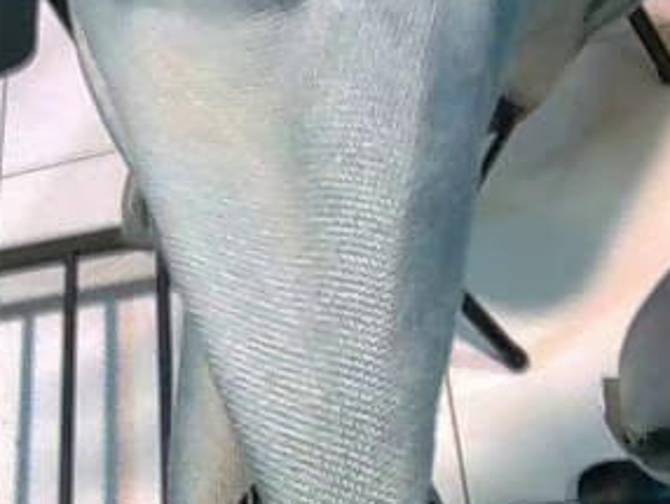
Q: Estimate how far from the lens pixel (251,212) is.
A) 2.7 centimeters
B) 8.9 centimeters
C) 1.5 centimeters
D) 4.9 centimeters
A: B) 8.9 centimeters
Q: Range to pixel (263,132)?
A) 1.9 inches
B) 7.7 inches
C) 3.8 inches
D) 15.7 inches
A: C) 3.8 inches
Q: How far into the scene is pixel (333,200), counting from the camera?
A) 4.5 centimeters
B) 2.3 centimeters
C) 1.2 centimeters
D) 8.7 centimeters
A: D) 8.7 centimeters
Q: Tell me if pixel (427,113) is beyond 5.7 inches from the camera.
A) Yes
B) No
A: B) No
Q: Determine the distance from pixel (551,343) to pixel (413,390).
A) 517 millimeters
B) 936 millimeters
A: B) 936 millimeters
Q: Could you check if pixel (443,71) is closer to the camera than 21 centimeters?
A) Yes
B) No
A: A) Yes
